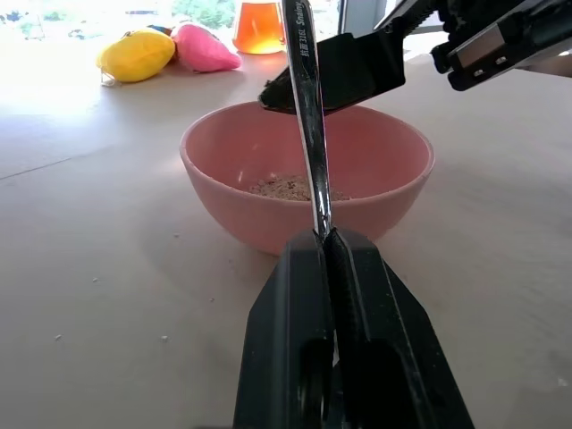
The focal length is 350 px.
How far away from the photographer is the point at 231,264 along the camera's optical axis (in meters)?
0.198

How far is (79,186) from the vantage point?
0.263 metres

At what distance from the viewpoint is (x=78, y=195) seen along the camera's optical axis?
253mm

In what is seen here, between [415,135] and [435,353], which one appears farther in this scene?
[415,135]

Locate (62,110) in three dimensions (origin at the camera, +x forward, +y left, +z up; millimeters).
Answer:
(393, 251, 118)

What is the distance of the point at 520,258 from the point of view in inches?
8.44

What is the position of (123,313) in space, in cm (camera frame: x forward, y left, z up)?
(16.9, 7.8, -4.7)

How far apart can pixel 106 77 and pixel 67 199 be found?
33.0cm

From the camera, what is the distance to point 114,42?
459 millimetres

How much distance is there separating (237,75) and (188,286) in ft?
1.364

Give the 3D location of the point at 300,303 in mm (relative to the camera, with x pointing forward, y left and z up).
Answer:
(65, -3, -16)

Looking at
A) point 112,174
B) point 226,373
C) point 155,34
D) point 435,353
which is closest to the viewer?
point 435,353

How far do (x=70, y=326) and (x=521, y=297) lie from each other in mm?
227

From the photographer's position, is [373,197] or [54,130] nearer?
[373,197]

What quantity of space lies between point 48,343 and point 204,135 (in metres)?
0.130

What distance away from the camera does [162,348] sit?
0.154 metres

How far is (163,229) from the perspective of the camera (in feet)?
0.725

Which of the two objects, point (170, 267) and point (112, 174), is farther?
point (112, 174)

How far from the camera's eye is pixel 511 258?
21.4 cm

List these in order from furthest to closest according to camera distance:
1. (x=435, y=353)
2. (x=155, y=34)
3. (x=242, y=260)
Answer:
(x=155, y=34)
(x=242, y=260)
(x=435, y=353)

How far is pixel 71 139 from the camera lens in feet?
1.079

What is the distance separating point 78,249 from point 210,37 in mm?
405
